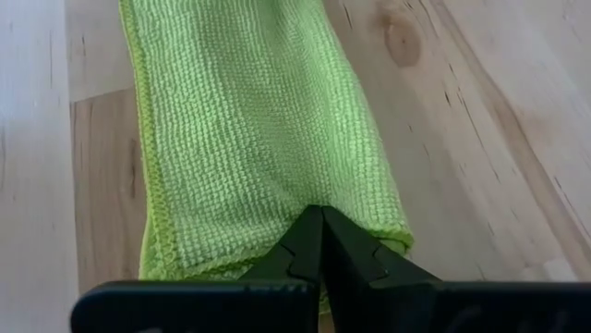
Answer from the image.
If you stretched a string from the point at (512, 105) straight to the point at (47, 186), how long would it be?
17.6 cm
How much distance separates the camera from the point at (138, 238)?
10.1 cm
Let me know the depth of the point at (512, 105).
11.5 cm
So how far is the point at (547, 137) from the point at (403, 183)?
5.9 cm
